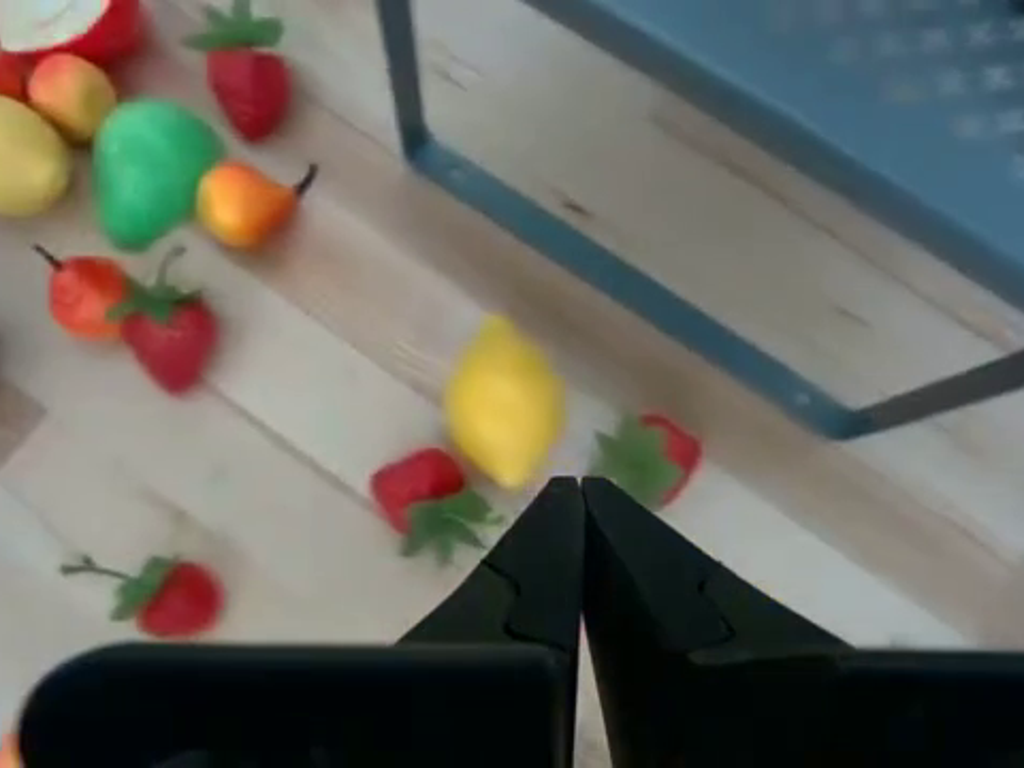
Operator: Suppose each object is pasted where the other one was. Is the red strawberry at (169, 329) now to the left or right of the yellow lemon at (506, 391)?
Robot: right
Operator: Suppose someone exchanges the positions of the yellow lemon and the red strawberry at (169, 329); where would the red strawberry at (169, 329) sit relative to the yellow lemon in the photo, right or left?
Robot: right
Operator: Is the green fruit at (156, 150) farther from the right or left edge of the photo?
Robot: right
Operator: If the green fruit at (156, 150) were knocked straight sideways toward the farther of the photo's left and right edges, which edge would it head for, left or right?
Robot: right
